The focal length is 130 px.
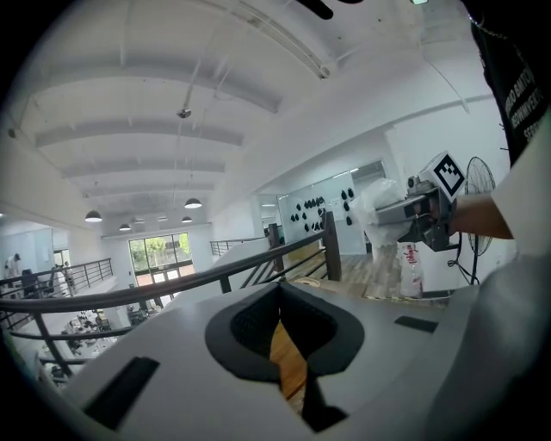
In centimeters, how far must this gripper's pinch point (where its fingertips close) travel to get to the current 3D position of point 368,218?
18.1

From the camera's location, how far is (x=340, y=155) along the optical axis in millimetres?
2064

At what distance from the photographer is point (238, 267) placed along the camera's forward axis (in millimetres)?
854

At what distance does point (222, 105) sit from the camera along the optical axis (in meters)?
2.010

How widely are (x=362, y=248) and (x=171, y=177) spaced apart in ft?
21.584

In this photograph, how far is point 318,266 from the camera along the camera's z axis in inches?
60.72

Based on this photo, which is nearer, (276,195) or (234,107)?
(234,107)

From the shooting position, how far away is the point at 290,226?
4.904 m

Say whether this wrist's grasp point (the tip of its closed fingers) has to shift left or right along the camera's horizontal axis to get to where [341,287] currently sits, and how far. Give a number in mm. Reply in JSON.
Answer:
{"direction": "right", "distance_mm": 420}

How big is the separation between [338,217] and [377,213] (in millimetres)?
3794

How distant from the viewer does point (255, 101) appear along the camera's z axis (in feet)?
6.283

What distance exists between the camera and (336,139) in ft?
5.297

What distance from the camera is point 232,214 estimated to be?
15.379 feet

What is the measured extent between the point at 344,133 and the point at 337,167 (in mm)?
1408

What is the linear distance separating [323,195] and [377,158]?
71.45 inches

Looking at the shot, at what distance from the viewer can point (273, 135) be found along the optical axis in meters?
2.495

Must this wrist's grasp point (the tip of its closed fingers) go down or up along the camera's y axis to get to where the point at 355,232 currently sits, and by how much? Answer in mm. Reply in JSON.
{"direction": "down", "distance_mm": 294}

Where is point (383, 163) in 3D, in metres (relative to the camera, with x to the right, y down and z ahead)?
(2.604, -1.377, 2.512)

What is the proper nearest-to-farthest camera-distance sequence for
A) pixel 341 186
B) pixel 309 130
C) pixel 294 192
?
pixel 309 130 < pixel 341 186 < pixel 294 192

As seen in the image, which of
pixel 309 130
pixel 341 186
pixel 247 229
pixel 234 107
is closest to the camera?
pixel 309 130

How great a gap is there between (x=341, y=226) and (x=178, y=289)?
3865 mm

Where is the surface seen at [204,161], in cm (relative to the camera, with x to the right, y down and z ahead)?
(-242.5, -195.6, 385.3)

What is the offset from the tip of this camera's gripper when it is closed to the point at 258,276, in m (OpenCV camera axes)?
(-0.367, 1.078, 2.365)

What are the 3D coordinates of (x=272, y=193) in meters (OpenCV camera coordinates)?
(-0.146, -0.919, 4.502)

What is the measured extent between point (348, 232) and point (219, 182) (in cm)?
485.1

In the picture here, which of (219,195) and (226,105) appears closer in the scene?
(226,105)
